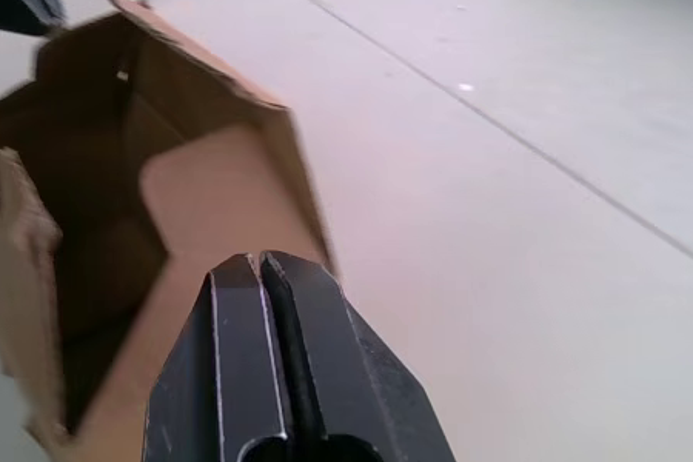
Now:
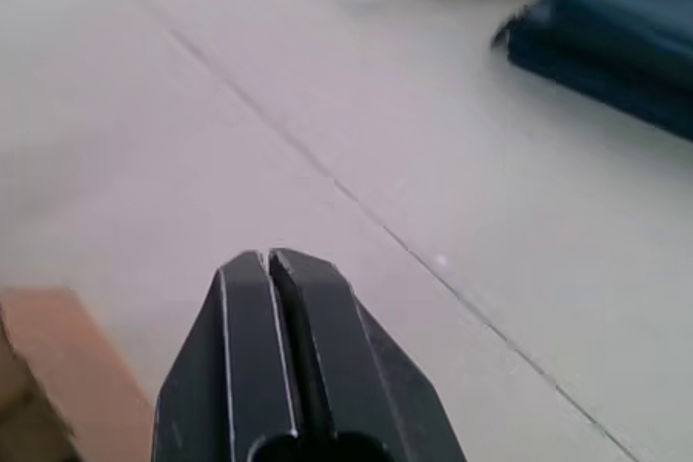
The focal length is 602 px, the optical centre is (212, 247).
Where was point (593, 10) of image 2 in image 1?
out of view
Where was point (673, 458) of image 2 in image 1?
out of view
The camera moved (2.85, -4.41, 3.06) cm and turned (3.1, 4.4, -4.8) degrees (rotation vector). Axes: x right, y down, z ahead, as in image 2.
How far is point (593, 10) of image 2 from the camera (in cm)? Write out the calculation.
Match in image 1: out of view, so can't triangulate
Depth by eye ≈ 32.2 cm
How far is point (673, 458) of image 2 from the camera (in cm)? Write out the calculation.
Match in image 1: out of view, so can't triangulate
Depth by eye ≈ 20.0 cm
